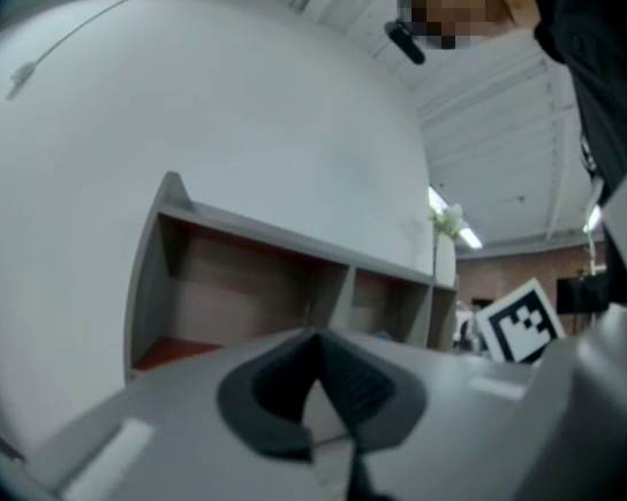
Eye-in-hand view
Query: Which object lies further away from the lens, the spot at pixel (423, 237) or the spot at pixel (164, 257)?
Result: the spot at pixel (423, 237)
Query: In this picture, how far from the camera is the spot at pixel (334, 392) in inches?
Result: 3.4in
Query: Find the depth of the spot at pixel (450, 340). Report lengths in inches.
Result: 20.7in
Query: For this photo, is the spot at pixel (329, 274) or the spot at pixel (403, 112) closer to the camera?
Result: the spot at pixel (329, 274)
Query: Estimate the camera's range to the spot at pixel (322, 189). Report lengths in inches.
Result: 18.0in
